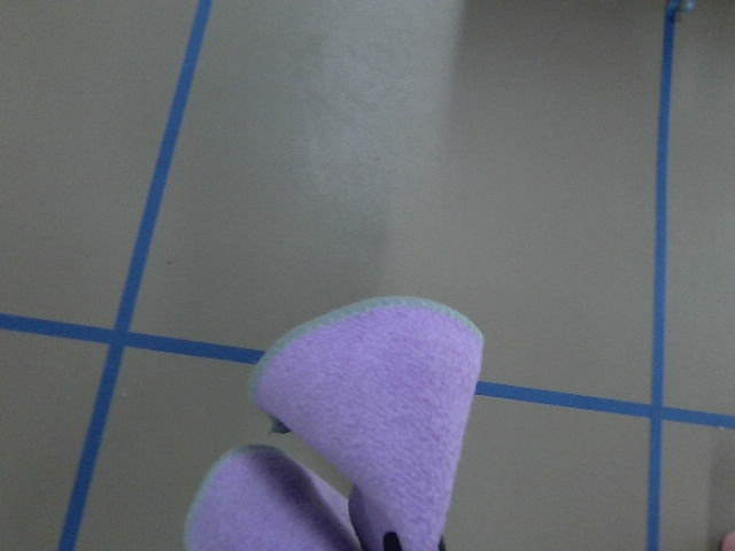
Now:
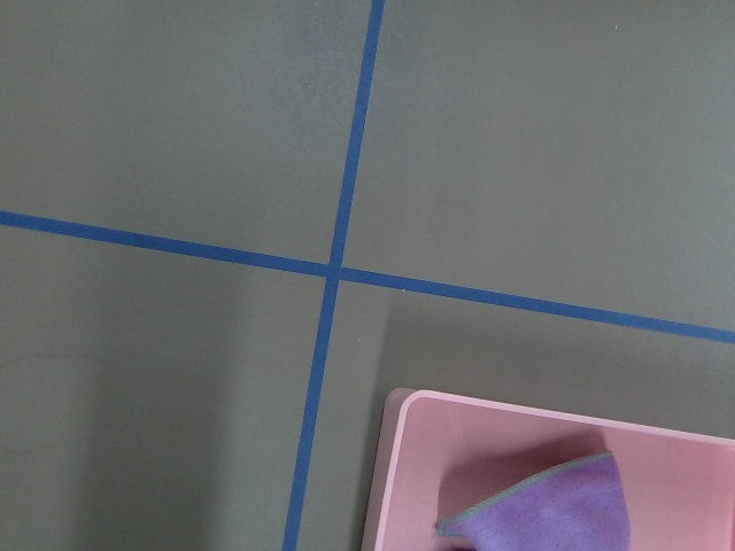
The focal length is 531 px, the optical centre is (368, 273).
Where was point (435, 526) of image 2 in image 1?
out of view
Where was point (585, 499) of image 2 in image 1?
out of view
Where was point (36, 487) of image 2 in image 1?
out of view
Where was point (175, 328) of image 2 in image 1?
[518, 480]
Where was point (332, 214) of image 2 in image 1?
[650, 352]
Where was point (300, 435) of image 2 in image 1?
out of view
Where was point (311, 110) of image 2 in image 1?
[619, 249]
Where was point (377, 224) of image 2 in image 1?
[692, 361]
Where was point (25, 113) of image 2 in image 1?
[359, 261]
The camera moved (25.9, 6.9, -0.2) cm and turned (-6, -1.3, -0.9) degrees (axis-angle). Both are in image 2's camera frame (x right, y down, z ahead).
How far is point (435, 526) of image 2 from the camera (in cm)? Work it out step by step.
Same point in image 1: out of view, so can't triangulate
Estimated depth: about 40.2 cm
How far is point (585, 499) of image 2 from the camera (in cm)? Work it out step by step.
Same point in image 1: out of view, so can't triangulate
Estimated depth: about 37.1 cm
